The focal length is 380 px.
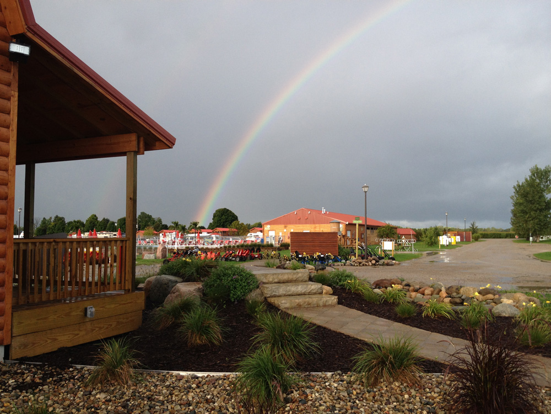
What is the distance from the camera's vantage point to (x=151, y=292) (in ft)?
26.2

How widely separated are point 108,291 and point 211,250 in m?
16.8

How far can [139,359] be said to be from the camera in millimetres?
4594

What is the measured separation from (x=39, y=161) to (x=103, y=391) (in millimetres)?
6063

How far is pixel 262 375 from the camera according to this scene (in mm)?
3488

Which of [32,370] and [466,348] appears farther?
[32,370]

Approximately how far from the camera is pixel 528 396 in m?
3.08

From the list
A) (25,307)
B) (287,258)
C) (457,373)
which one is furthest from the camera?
(287,258)

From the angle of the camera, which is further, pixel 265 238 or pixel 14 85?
pixel 265 238

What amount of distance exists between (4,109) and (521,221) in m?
68.0

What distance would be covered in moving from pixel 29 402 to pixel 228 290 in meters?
3.70

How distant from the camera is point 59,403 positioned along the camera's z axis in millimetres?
3486

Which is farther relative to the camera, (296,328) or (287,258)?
(287,258)

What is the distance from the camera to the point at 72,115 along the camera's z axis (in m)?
6.62

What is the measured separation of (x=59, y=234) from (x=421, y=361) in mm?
7846

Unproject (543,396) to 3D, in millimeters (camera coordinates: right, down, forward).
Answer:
(2452, 1735, 3486)

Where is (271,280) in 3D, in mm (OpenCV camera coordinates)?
(-82, 1445, 7527)

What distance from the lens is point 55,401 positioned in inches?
139

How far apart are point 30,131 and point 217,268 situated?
4.54m

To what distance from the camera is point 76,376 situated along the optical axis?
4.09 meters

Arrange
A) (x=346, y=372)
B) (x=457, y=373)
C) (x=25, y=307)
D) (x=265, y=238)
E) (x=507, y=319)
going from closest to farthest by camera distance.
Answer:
1. (x=457, y=373)
2. (x=346, y=372)
3. (x=25, y=307)
4. (x=507, y=319)
5. (x=265, y=238)

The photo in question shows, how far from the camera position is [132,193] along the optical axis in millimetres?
6461

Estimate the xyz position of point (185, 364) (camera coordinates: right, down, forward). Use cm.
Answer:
(-105, 184, 445)
